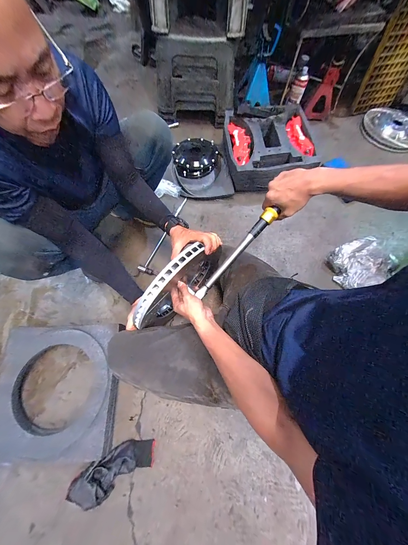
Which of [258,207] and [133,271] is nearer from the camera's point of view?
[133,271]

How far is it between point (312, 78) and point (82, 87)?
131.2 cm

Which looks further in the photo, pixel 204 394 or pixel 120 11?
pixel 120 11

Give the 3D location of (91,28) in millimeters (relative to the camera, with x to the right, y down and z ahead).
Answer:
(-980, -2126, 1699)

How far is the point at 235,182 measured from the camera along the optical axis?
98.9cm

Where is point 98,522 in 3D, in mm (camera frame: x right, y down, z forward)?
(-318, 751, 588)

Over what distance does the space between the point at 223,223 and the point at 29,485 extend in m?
1.182

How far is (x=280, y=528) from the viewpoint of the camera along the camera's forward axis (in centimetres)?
58.3

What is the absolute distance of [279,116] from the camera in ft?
3.322

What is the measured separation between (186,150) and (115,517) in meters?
1.491

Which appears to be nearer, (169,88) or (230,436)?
(230,436)

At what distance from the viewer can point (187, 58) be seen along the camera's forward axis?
925 mm

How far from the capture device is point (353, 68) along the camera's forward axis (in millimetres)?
1119

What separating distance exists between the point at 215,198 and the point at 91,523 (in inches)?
50.29

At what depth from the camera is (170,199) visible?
101.9 cm

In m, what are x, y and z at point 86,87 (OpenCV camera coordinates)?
(-0.277, -0.435, 0.459)

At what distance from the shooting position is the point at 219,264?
2.443 ft

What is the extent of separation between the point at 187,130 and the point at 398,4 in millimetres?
1189

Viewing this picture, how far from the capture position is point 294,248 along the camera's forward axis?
94.0 centimetres

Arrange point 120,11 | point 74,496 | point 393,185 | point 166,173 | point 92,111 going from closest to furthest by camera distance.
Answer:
1. point 393,185
2. point 92,111
3. point 74,496
4. point 166,173
5. point 120,11

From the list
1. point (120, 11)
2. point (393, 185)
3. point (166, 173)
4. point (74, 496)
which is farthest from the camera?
point (120, 11)

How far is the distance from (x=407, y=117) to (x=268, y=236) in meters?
1.285

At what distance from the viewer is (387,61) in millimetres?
1137
